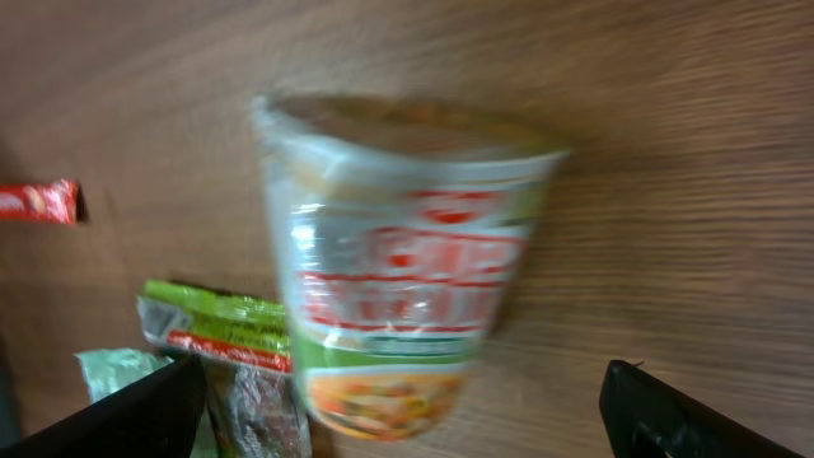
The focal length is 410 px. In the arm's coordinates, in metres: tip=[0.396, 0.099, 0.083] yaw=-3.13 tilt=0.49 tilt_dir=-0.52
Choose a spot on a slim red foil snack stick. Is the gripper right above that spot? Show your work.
Slim red foil snack stick: at (32, 202)
Going straight down, the gripper lands at: (468, 304)
Error right in the picture ≈ -0.380 m
Error up in the picture ≈ 0.008 m
Picture right, in the arm's axes = (cos(yaw), sin(yaw)) = (cos(-3.13), sin(-3.13)) = (-1.000, -0.012)
Picture up, in the arm's axes = (-sin(yaw), cos(yaw)) = (0.012, -1.000)
Move = error right · picture right + error up · picture up = -0.380 · (-1.000, -0.012) + 0.008 · (0.012, -1.000) = (0.380, -0.003) m
New position = tip + move = (0.396, 0.099) + (0.380, -0.003) = (0.776, 0.096) m
Length of the move = √(0.380² + (-0.003)²) = 0.380 m
Lined up (within 0.02 m)? 0.380 ≥ 0.02, so no
